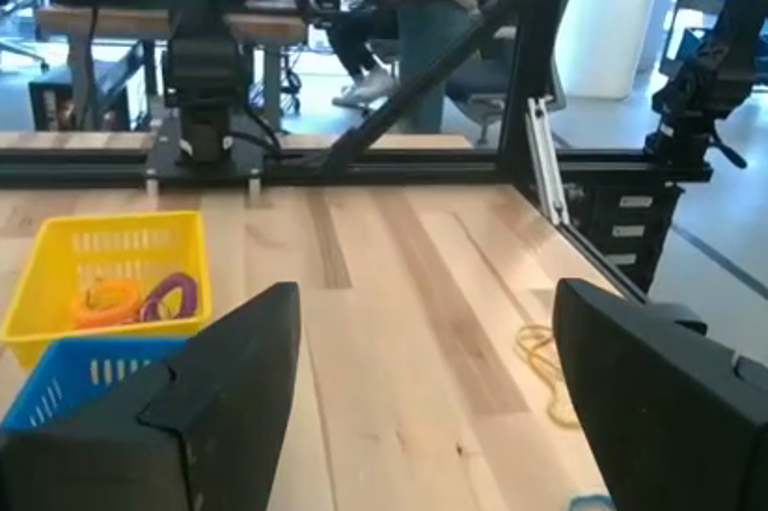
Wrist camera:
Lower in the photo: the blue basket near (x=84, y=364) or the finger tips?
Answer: The blue basket near (x=84, y=364)
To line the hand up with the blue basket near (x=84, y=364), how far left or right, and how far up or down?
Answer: 17.2 cm left and 13.9 cm down
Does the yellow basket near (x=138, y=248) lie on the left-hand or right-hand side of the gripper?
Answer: Left
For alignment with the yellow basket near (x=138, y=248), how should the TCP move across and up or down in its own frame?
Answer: 20.0 cm left and 14.0 cm down
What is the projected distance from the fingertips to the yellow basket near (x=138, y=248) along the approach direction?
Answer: 33.2 cm
